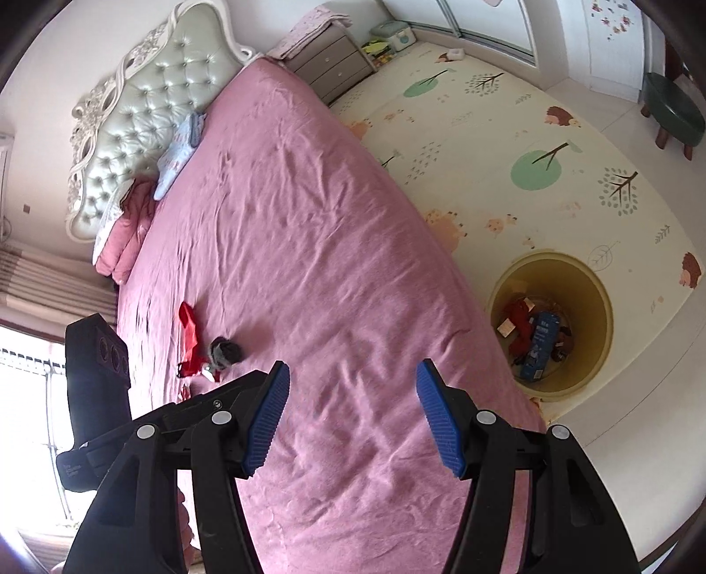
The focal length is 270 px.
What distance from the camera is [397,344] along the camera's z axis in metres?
0.31

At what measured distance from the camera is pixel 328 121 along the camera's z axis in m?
0.53

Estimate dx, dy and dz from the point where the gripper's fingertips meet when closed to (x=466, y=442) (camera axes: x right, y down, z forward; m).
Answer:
(0.036, 0.010, -0.057)

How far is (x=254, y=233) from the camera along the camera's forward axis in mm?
520

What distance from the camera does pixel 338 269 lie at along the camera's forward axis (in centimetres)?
38.3

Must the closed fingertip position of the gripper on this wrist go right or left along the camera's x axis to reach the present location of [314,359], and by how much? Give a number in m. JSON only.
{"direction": "left", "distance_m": 0.051}

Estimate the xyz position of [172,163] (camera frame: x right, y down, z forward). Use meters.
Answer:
(-1.030, -0.773, 1.174)

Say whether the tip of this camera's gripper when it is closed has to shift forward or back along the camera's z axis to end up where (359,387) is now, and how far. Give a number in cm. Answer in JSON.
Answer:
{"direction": "forward", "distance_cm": 19.0}

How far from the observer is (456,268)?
1.188 feet

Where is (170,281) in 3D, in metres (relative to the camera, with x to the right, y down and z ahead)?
(-0.625, -0.055, 0.788)

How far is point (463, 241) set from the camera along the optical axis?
2.648ft

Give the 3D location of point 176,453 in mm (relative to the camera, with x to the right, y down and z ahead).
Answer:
(-57, 51, 63)

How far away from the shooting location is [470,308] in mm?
309

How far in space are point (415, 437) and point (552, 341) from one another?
1.728 feet

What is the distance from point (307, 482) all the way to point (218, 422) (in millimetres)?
330

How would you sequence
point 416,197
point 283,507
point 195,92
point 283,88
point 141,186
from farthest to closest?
point 141,186, point 195,92, point 416,197, point 283,88, point 283,507

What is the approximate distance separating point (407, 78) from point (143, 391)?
199.2 centimetres

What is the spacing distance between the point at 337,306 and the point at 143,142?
1935 mm

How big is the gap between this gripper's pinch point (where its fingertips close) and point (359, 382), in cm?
20.4

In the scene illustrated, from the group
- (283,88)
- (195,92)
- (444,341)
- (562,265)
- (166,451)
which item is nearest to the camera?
(166,451)

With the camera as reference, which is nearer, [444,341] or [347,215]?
[444,341]

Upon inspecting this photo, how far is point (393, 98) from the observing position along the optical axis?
3.680 feet

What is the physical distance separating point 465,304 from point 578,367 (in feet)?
1.35

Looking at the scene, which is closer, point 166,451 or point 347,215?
point 166,451

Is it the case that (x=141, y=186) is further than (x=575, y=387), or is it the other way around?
(x=141, y=186)

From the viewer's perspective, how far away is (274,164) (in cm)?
54.9

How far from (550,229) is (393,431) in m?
0.77
